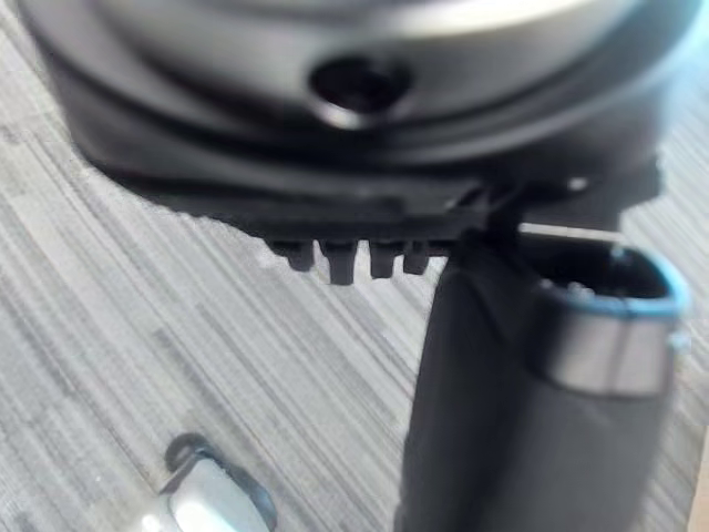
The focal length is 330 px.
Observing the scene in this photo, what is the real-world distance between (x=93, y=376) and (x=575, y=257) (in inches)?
24.01

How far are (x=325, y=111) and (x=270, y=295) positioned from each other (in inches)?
22.59

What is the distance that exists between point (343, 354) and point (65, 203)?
51.5 cm

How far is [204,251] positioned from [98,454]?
1.068 ft

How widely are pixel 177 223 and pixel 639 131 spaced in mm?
649

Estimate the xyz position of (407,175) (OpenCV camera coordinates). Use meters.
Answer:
(0.005, -0.016, 0.047)

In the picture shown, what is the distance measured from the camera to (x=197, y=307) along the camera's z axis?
0.54 meters

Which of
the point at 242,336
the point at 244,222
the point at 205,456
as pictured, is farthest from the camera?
the point at 242,336

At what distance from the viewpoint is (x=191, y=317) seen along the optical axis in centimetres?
53.5

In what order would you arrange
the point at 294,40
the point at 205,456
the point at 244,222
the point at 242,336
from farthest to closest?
1. the point at 242,336
2. the point at 205,456
3. the point at 244,222
4. the point at 294,40

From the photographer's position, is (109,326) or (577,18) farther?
(109,326)

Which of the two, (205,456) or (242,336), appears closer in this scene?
(205,456)

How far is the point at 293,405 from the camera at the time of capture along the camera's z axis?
0.55m

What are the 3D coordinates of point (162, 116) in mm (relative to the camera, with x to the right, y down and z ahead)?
(-28, -23, 45)

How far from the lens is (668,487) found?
0.77 metres

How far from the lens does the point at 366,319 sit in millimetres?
638

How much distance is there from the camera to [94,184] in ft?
1.80

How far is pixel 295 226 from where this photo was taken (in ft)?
0.20

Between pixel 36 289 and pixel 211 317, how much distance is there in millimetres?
240

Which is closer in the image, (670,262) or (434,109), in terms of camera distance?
(434,109)

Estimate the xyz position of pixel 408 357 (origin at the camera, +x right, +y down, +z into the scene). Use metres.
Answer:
(0.075, 0.138, 0.643)

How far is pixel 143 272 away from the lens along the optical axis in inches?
20.94

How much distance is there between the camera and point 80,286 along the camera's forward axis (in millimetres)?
498
